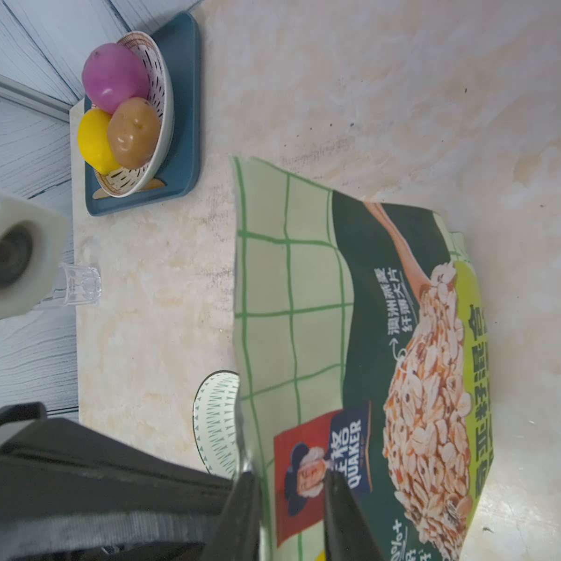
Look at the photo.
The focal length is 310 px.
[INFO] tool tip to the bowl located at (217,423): 28.7 centimeters.
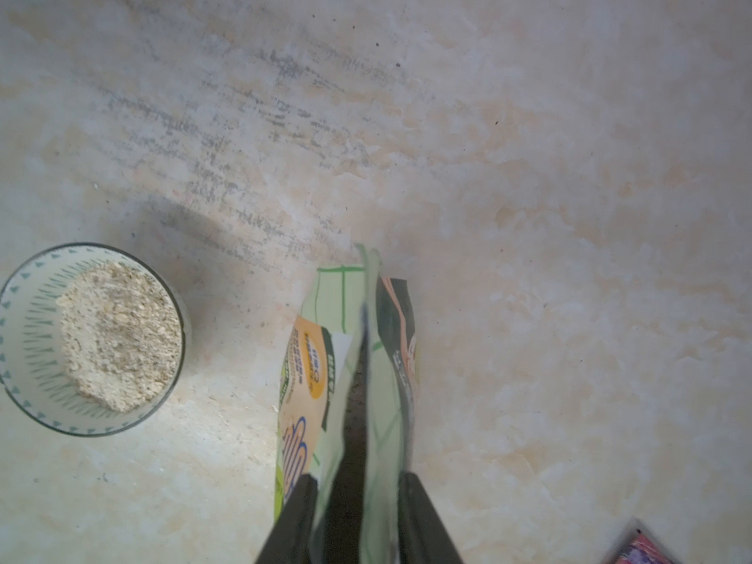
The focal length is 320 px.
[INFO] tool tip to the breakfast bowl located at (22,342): 24.7 centimeters.
